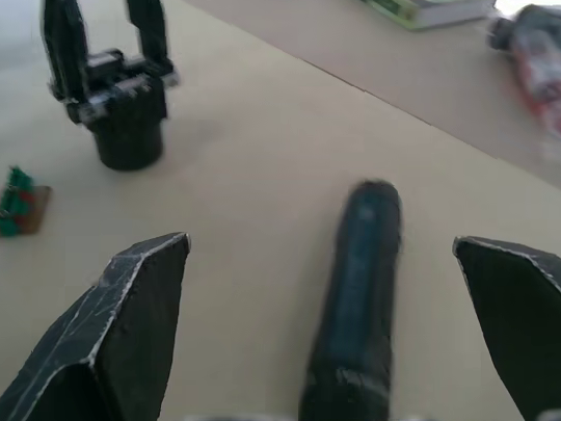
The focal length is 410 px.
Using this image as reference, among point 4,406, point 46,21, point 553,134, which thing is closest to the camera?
point 4,406

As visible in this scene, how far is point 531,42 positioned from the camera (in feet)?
1.376

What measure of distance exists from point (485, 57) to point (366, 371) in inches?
15.89

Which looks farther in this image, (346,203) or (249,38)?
(249,38)

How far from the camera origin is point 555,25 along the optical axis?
1.323 ft

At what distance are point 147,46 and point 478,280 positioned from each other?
23.4 centimetres

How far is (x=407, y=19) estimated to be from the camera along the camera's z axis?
47.3cm

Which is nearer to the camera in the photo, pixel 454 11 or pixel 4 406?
pixel 4 406

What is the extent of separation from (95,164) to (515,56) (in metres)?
0.439

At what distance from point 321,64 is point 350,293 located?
0.274m

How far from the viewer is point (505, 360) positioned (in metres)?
0.078

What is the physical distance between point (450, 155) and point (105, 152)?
251mm

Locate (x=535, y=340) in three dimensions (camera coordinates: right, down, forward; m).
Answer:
(0.045, 0.023, 0.069)

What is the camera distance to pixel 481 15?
1.721 feet

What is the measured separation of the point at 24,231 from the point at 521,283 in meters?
0.251

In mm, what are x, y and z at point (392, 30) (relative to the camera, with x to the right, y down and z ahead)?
(130, -209, 461)

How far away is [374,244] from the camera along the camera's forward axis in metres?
0.208

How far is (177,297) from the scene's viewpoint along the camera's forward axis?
95mm

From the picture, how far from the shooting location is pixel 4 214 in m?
0.235

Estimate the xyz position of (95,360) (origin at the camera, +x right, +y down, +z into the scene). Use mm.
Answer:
(-26, 21, 58)

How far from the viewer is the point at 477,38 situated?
461mm

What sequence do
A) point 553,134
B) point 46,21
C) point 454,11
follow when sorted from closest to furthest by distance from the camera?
point 46,21 → point 553,134 → point 454,11

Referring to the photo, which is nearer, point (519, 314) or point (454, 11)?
point (519, 314)
